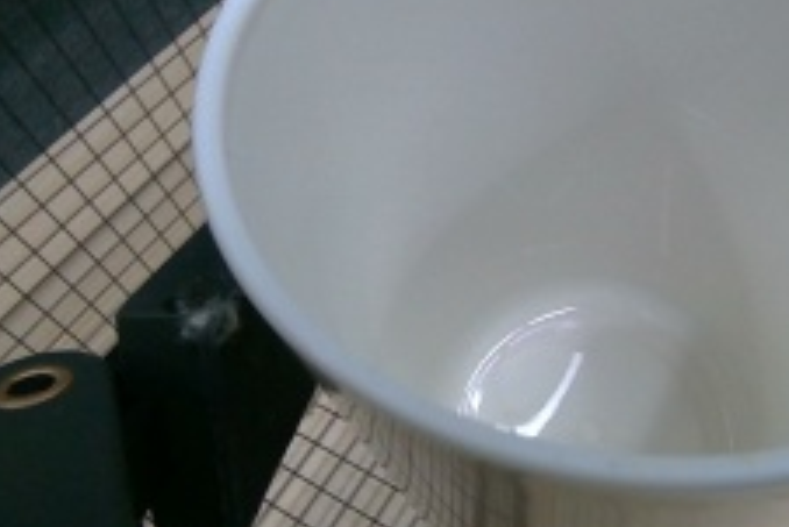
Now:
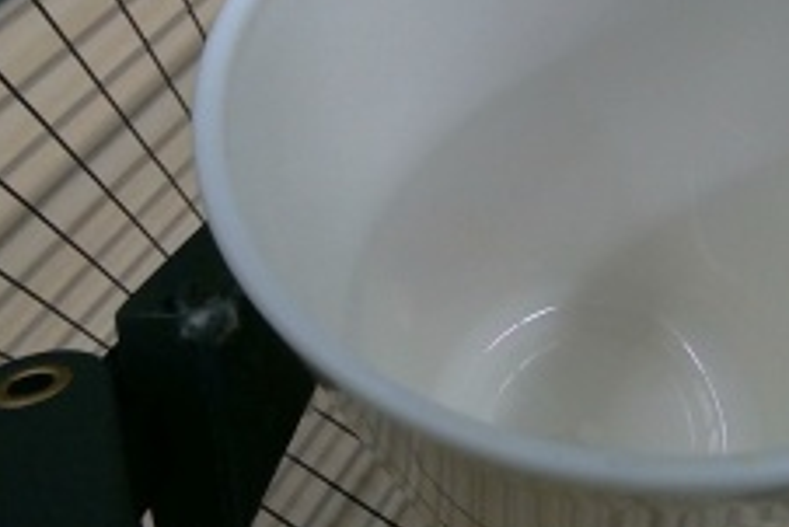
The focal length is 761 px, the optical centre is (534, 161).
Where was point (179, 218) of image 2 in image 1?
[162, 257]
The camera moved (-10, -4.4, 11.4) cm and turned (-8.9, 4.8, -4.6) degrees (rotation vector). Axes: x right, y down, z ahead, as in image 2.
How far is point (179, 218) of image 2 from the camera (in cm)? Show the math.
In image 1: (162, 257)
Lens distortion: small
Corrected for the turn = (162, 257) rotated by (8.9, -4.8, 4.6) degrees = (79, 106)
Disparity in y = 106 - 218 = -112 px
Pixels from centre = 106 - 161 = -55 px
Depth = (focal length · move down - pixels from centre · move ahead) / disparity = (761 · (-4.4) - (-55) · 11.4) / (-112) = (-3348.4 - (-627)) / (-112) = -2721.4 / (-112) = 24.3 cm
